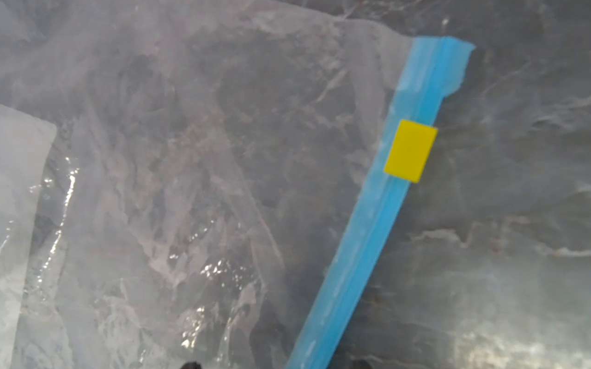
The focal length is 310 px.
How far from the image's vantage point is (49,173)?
0.125 meters

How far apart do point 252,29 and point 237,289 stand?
8.4 centimetres

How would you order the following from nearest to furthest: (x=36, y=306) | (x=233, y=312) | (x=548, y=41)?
1. (x=548, y=41)
2. (x=233, y=312)
3. (x=36, y=306)

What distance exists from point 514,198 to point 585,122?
2.3 cm

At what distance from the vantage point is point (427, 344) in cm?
9.7

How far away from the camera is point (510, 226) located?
0.091m

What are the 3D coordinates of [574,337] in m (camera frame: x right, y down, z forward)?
(0.074, 0.039, 0.089)

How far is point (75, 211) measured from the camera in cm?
12.4

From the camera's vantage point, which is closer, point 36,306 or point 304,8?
point 304,8

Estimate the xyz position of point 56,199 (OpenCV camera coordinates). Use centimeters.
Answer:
(-10.4, 0.6, 12.6)

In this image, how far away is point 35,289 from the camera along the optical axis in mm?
131

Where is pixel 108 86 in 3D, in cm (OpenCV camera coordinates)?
(-7.3, -3.5, 11.7)

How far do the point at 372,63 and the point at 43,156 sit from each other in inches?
5.36

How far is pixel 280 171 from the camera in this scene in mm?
104

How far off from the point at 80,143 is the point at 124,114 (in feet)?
0.082

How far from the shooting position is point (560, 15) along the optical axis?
0.087 metres

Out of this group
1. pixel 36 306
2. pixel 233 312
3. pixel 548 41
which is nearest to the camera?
pixel 548 41

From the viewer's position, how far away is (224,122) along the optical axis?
0.107 m

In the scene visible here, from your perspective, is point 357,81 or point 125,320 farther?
point 125,320

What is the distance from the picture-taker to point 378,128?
0.319ft

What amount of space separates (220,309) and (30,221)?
0.097 meters

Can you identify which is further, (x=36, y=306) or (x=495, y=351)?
(x=36, y=306)

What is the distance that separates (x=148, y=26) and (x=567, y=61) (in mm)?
126
